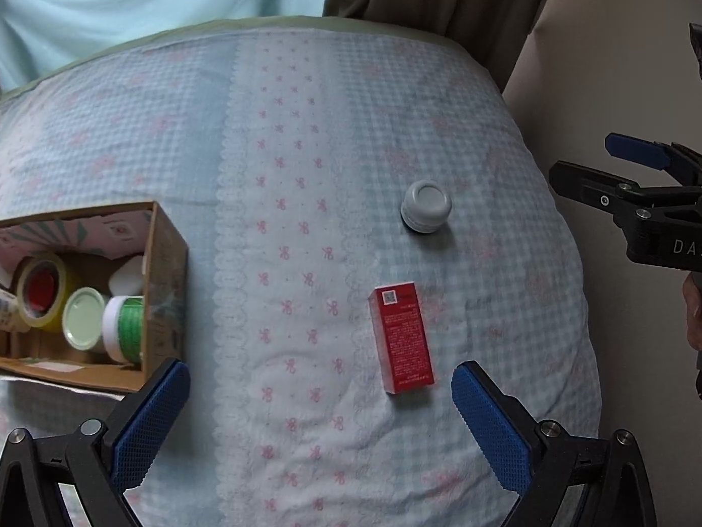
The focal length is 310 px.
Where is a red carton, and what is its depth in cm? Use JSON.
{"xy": [404, 360], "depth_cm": 27.6}
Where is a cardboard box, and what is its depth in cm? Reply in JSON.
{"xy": [166, 300], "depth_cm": 26.2}
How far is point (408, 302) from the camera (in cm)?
29.3
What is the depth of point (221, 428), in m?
0.276
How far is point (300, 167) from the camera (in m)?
0.376
